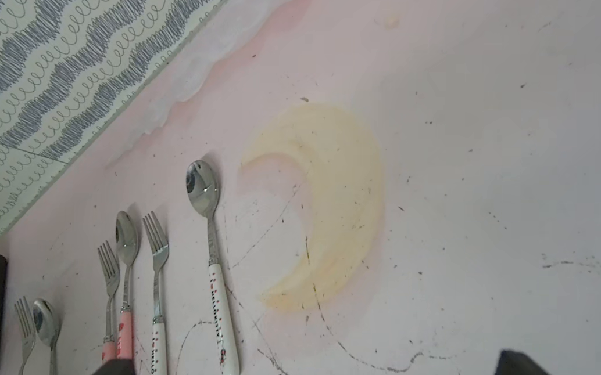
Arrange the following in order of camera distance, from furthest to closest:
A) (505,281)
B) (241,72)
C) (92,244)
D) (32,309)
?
(32,309)
(92,244)
(241,72)
(505,281)

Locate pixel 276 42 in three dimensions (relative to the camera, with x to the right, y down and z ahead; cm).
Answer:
(-2.2, -13.2, 36.9)

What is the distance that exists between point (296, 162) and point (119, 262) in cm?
25.2

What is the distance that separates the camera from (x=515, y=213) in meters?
0.207

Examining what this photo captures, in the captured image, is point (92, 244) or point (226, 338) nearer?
point (226, 338)

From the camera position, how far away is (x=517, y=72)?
8.78 inches

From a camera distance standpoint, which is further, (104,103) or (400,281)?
(104,103)

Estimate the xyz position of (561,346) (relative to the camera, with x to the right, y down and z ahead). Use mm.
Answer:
(121, 68, 183)

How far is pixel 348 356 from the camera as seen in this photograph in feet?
0.811

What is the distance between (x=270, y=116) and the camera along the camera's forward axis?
34.7cm

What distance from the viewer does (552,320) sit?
0.614 feet

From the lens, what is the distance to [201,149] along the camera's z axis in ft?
1.308

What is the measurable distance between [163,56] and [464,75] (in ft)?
1.371

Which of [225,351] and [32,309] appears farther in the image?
[32,309]

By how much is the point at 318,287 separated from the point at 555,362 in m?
0.138

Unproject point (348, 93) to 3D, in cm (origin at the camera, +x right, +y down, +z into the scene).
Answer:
(3.8, -7.0, 29.8)

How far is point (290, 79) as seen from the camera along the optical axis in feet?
1.122

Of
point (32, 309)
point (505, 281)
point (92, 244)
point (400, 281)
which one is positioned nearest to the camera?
point (505, 281)

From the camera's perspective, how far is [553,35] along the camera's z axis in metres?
0.216

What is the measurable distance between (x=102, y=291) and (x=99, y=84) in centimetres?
25.8

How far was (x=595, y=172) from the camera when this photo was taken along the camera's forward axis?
0.189 m

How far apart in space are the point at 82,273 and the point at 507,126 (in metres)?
0.480

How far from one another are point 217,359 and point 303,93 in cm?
21.0
